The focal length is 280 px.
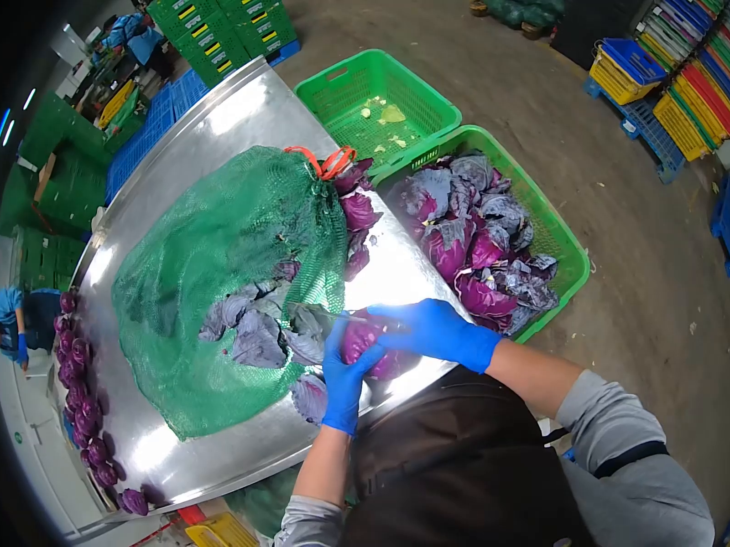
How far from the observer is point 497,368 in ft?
1.00

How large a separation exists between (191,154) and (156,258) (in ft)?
1.32

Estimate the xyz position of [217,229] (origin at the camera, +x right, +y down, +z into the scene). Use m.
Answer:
(-0.361, -0.105, 0.608)

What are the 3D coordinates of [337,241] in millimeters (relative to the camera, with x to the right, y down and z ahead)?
(-52, -58, 512)

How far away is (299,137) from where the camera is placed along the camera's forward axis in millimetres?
655

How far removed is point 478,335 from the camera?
347mm

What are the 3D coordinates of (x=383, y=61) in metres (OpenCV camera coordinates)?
(0.043, -0.922, 0.964)

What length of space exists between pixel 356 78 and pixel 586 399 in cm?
142.7

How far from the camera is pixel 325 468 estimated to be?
335 mm

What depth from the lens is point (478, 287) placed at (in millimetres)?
640

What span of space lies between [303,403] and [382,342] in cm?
26.5

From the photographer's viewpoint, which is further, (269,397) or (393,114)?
(393,114)

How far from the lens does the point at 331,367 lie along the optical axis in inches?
15.95

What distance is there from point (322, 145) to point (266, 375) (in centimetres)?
54.0

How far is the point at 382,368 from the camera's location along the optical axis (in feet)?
1.33

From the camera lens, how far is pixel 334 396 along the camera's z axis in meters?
0.39

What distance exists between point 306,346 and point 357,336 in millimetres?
154

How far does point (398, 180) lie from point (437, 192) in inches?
6.06

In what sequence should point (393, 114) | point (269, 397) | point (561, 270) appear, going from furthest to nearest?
point (393, 114) → point (561, 270) → point (269, 397)

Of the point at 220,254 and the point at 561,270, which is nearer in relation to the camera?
the point at 220,254

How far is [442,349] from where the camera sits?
0.36m

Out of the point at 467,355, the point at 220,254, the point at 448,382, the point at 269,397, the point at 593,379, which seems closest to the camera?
the point at 593,379

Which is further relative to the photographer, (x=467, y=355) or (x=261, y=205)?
(x=261, y=205)
